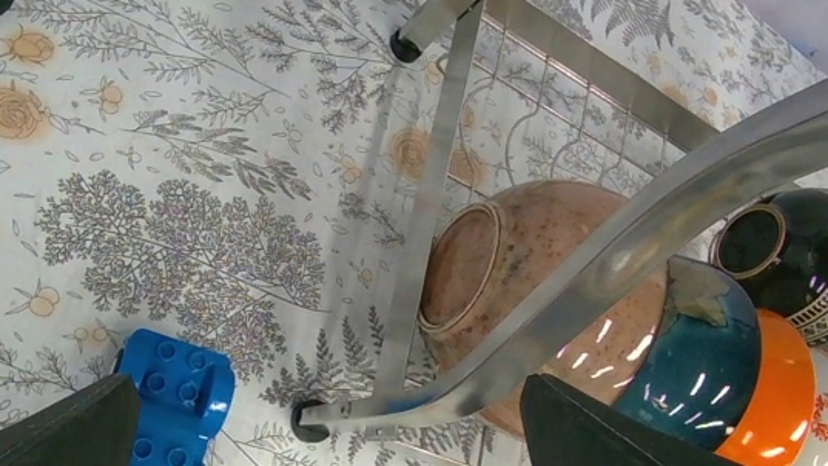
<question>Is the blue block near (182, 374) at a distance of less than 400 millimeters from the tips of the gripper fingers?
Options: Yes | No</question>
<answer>Yes</answer>
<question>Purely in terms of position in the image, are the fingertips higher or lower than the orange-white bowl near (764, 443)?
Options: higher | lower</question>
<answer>higher</answer>
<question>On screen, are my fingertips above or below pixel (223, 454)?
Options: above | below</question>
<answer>above</answer>
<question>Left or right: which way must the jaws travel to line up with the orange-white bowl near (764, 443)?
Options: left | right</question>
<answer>right</answer>
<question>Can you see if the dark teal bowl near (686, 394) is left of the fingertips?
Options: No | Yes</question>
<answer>No</answer>
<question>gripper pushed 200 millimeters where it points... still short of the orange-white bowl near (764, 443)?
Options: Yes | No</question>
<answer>No</answer>
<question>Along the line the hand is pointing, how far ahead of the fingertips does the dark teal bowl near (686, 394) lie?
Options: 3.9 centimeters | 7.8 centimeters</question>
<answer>7.8 centimeters</answer>
